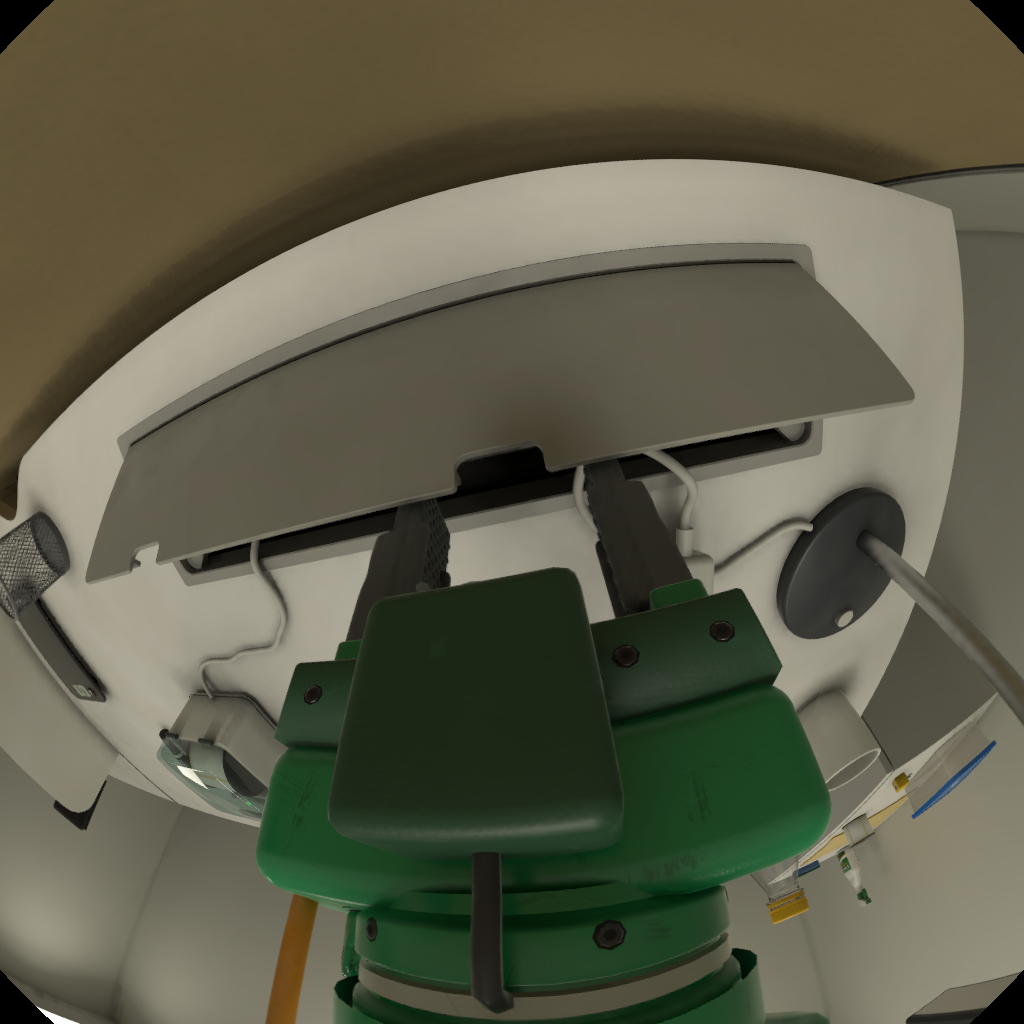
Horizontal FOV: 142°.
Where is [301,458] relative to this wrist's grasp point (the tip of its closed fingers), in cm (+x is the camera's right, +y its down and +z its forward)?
(-8.8, -1.5, -0.1)

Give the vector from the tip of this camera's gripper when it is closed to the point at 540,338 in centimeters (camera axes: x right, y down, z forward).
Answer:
(1.2, -6.5, 0.5)

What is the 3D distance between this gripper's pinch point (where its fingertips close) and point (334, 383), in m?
0.101

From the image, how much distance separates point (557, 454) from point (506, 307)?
93mm

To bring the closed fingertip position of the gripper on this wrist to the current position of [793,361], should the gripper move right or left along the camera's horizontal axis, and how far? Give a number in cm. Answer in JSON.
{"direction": "right", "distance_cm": 11.5}

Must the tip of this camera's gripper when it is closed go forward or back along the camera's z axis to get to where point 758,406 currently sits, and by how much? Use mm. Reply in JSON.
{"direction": "back", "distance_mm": 31}

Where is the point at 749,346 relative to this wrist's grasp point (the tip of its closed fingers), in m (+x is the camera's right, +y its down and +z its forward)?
(0.098, -0.061, -0.016)

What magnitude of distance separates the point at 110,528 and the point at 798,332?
0.395m

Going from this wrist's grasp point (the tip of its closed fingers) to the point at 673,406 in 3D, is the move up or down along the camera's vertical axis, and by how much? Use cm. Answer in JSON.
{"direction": "up", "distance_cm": 2.9}

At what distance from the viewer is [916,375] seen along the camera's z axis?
191mm

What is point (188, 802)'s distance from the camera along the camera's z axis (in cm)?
55.2

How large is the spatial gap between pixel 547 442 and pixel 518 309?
8.3cm

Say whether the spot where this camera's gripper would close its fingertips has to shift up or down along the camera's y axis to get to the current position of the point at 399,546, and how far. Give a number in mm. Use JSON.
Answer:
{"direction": "down", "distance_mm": 18}

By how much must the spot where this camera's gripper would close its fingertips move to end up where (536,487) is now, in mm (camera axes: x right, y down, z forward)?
(15, -8, 92)

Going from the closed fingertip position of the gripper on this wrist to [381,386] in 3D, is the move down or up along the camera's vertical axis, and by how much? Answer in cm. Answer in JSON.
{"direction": "up", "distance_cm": 4.7}

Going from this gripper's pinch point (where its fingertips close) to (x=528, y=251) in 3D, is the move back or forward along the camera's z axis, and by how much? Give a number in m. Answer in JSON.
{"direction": "forward", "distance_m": 0.019}

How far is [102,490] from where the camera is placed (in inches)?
9.03

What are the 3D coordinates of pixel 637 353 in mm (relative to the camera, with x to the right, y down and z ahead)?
(49, -62, 149)

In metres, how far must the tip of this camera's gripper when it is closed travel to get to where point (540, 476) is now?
0.124

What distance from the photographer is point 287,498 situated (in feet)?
0.484
